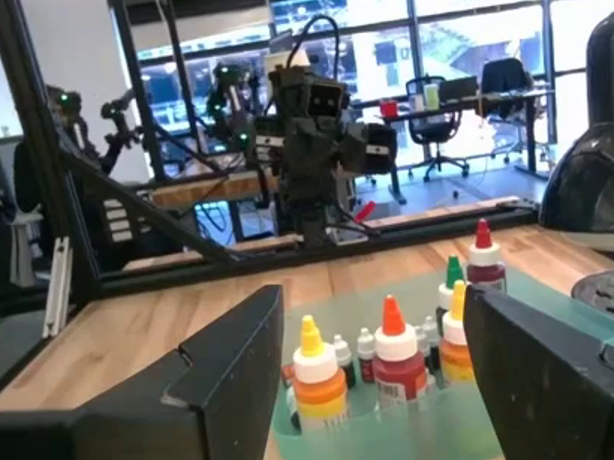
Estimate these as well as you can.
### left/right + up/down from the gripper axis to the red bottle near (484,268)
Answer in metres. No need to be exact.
0.12 metres to the right, 0.13 metres down

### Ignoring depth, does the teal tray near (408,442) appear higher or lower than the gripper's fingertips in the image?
Lower

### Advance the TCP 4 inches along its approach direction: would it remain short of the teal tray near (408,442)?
Yes

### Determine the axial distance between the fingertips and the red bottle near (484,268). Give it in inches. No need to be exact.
Approx. 12 inches

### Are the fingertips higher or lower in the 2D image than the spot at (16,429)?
Higher

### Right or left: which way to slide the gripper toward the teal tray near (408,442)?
Right

